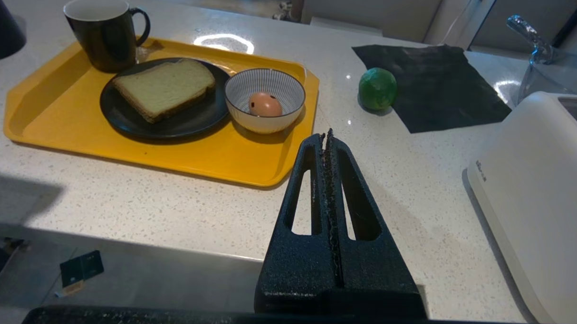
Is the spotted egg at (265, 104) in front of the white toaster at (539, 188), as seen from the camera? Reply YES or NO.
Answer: NO
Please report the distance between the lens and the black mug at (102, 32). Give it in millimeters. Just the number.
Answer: 467
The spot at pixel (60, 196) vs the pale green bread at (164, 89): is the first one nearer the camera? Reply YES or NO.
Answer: YES
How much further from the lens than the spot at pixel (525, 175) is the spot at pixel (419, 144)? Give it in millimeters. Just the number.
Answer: 160
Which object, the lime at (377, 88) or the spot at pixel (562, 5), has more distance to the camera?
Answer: spot at pixel (562, 5)
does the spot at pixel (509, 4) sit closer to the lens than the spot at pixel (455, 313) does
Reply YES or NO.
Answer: NO
